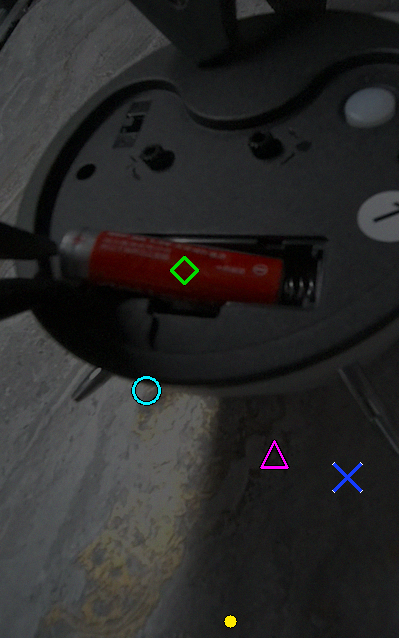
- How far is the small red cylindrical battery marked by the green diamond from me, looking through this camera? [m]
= 0.092
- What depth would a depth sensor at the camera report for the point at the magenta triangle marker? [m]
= 0.123
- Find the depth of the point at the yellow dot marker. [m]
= 0.113
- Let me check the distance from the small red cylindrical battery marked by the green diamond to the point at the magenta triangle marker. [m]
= 0.065
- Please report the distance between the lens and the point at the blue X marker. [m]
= 0.113
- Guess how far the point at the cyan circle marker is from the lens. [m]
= 0.147
